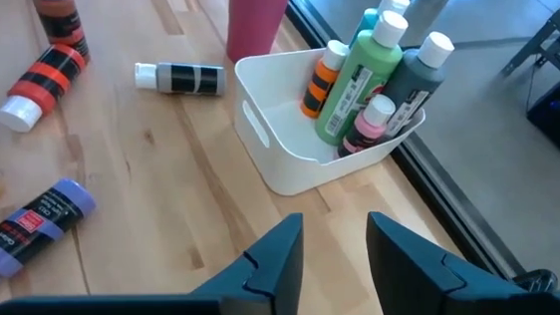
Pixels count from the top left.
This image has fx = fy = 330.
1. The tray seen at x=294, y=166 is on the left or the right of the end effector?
left
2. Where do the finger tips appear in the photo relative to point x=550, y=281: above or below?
above
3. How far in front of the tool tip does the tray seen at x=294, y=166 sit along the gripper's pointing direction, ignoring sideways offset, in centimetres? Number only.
18.7
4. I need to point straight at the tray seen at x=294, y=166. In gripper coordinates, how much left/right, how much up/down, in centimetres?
left: 2.6, down: 4.4
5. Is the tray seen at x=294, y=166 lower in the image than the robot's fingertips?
no
